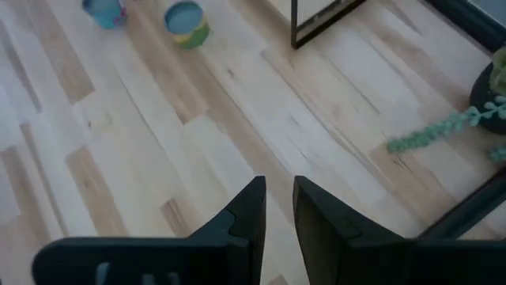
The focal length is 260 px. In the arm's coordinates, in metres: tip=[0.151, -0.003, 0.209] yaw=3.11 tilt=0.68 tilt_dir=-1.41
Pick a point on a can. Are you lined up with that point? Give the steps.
Can: at (186, 26)
Going straight down, the gripper lands at: (291, 213)
Error right in the image ≈ -0.149 m
Error up in the image ≈ 0.275 m
Image right, in the arm's axes = (cos(yaw), sin(yaw)) = (cos(3.11), sin(3.11)) = (-1.000, 0.032)
Image up, in the arm's axes = (-sin(yaw), cos(yaw)) = (-0.032, -1.000)
Move = error right × image right + error up × image up = -0.149 × (-1.000, 0.032) + 0.275 × (-0.032, -1.000) = (0.140, -0.280) m
Target = tip + move = (0.151, -0.003) + (0.140, -0.280) = (0.291, -0.283) m
Distance to move = √(0.140² + (-0.280)²) = 0.313 m
Lined up (within 0.02 m)? 0.313 ≥ 0.02, so no
